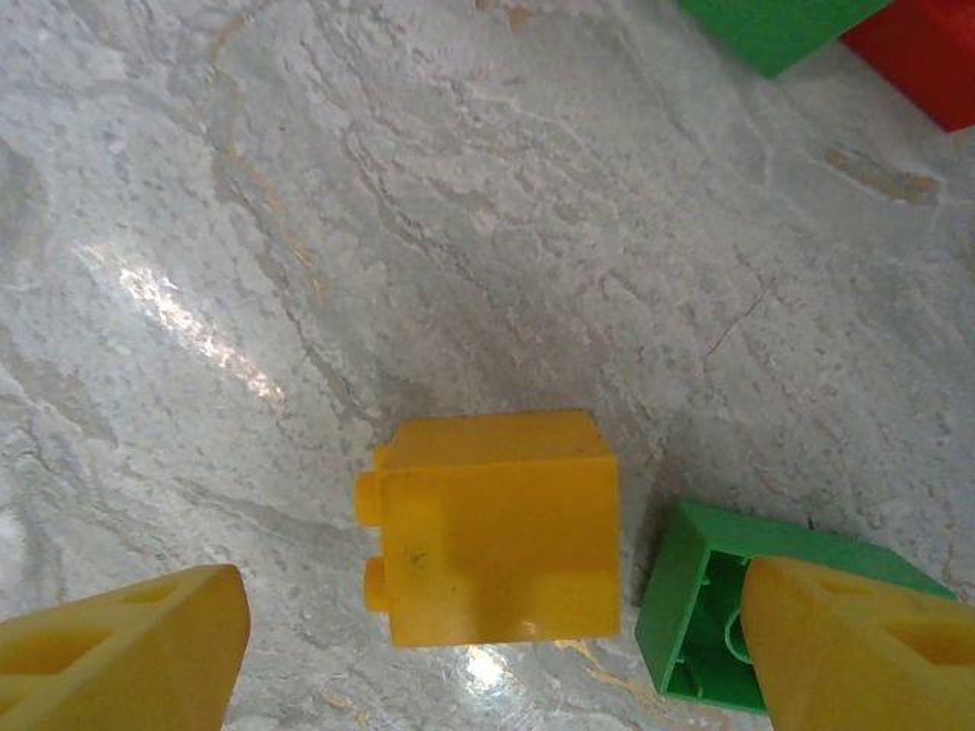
Input: Suppose wrapping paper unrolled sideways across the frame reached the green cube at pixel (x=698, y=564) first and the orange-yellow brick at pixel (x=495, y=509) second. Which edge, right or left, did it start at?
A: right
B: left
Output: A
Input: An arm moving in from the image's right side grabs the first object it reaches horizontally. Which is it, the green cube at pixel (x=698, y=564) or the orange-yellow brick at pixel (x=495, y=509)?
A: the orange-yellow brick
B: the green cube
Output: B
